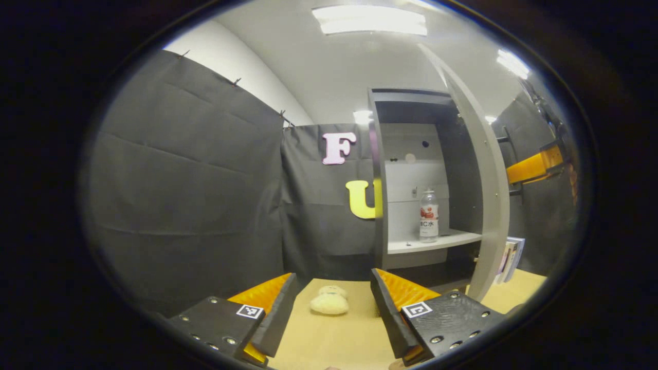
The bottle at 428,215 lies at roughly 0.46 m from the camera.
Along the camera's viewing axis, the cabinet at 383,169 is 0.47 m out.
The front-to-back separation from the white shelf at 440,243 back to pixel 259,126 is 0.73 m.
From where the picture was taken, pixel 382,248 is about 0.44 m away.
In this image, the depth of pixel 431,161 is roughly 0.70 m.
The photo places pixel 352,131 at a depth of 1.31 m.
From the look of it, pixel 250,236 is 0.88 m from the camera.
